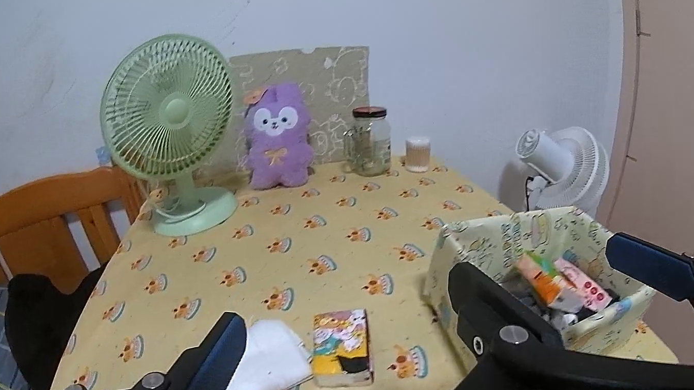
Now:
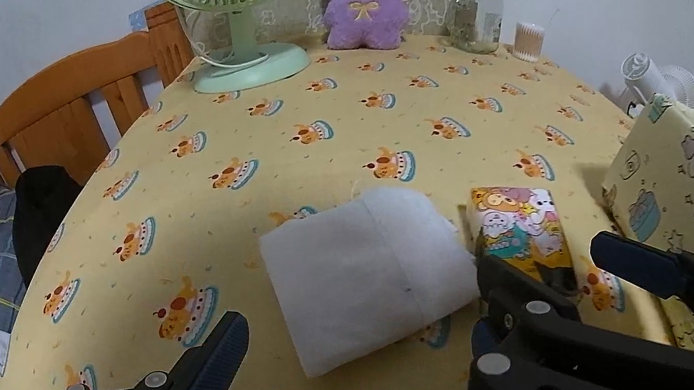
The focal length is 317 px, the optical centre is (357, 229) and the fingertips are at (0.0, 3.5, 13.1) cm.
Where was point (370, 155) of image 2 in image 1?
[266, 293]
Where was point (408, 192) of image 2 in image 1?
[274, 323]
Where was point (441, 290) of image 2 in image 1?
[285, 373]
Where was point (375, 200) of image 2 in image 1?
[255, 329]
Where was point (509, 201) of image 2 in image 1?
[333, 321]
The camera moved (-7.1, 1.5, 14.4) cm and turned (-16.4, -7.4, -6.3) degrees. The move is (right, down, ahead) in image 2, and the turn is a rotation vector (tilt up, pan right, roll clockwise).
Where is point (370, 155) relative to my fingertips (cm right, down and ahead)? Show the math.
Match in image 1: (266, 293)
Lens distortion: too large to triangulate
Depth ≈ 23.1 cm
Right of the camera ≈ 0.9 cm
Down from the camera ≈ -5.6 cm
From the fingertips = (right, down, depth) - fingertips = (0.9, -5.6, 23.1) - (0.0, 3.5, 13.1) = (0.9, -9.1, 10.0) cm
Between the fingers? no
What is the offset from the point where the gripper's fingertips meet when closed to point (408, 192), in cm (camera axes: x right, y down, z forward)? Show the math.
Match in image 1: (274, 323)
Lens distortion: too large to triangulate
Depth ≈ 15.9 cm
Right of the camera = (x - centre x) · depth / focal length = (408 - 357) · 15.9 / 317 = 2.6 cm
Down from the camera = (y - centre y) · depth / focal length = (192 - 229) · 15.9 / 317 = -1.9 cm
From the fingertips = (right, down, depth) - fingertips = (2.6, -1.9, 15.9) - (0.0, 3.5, 13.1) = (2.6, -5.4, 2.8) cm
Between the fingers? no
